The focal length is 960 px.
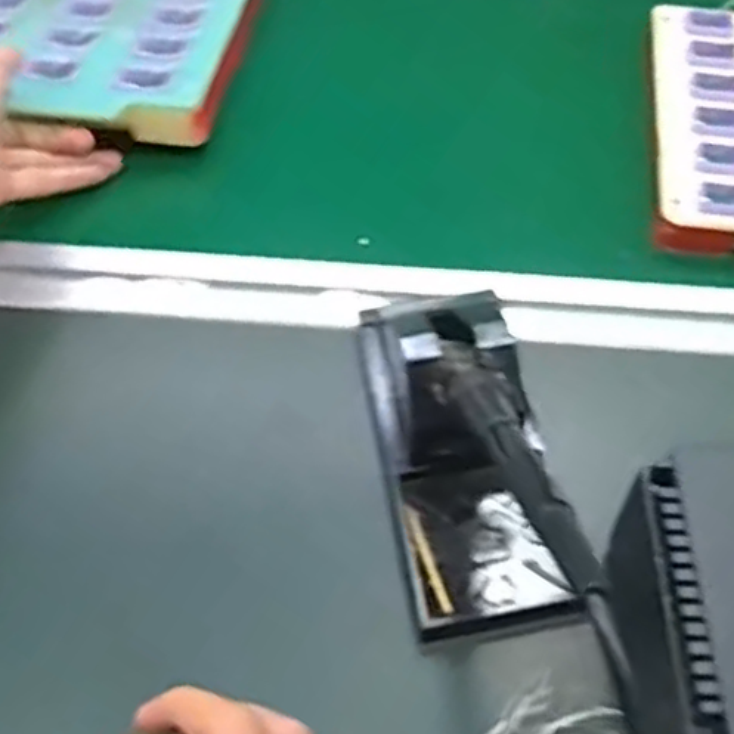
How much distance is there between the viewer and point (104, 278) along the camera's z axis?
1.680ft

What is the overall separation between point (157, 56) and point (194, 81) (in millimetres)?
33

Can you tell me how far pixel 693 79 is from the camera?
1.845 feet

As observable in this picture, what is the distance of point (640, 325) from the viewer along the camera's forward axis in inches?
18.58

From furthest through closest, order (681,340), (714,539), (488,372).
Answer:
(681,340)
(488,372)
(714,539)

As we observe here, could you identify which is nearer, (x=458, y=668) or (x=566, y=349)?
(x=458, y=668)

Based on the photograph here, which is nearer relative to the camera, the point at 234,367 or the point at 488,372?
the point at 488,372

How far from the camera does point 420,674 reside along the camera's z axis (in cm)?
39.3

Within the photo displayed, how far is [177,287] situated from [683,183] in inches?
10.98

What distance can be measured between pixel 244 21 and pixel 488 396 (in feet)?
1.13

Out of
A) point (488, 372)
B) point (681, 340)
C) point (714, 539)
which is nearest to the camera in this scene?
point (714, 539)

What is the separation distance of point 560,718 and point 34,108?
41.0cm

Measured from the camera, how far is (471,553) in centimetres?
40.5

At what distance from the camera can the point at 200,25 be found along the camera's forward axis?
571 millimetres

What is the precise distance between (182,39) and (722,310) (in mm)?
349

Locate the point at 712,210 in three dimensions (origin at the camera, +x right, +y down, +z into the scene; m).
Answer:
(0.187, -0.085, 0.503)

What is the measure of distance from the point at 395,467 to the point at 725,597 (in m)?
0.16

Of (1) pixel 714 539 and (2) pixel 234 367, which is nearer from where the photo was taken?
(1) pixel 714 539

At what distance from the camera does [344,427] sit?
0.45 meters

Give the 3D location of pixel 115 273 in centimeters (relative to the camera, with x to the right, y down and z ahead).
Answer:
(-13.2, -5.0, 51.4)

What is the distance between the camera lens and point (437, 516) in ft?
1.37

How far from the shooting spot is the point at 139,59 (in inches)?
22.04

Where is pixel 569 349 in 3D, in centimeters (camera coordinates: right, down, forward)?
(10.0, -0.9, 46.7)
